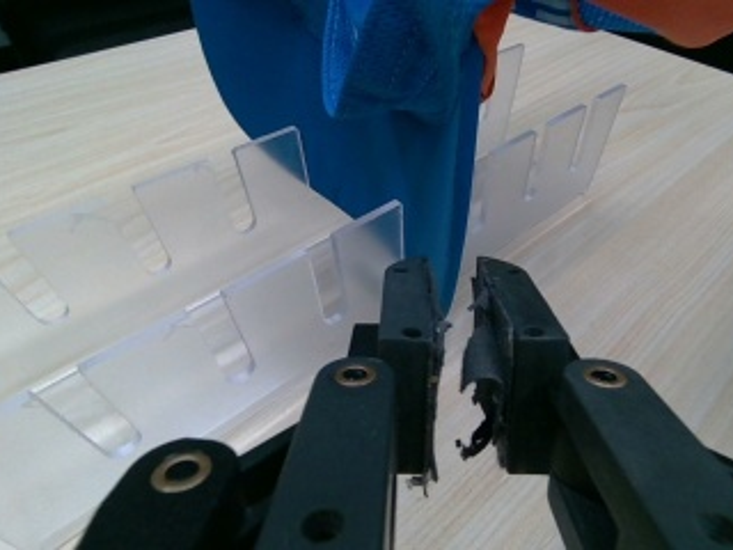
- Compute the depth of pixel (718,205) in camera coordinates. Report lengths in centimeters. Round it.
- 28 centimeters
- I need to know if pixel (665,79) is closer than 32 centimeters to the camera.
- No
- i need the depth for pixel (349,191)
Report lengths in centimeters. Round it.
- 22 centimeters
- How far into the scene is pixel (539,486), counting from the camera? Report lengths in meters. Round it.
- 0.17 meters
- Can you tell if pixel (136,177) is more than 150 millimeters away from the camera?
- Yes
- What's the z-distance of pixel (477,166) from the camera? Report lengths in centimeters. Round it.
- 20 centimeters
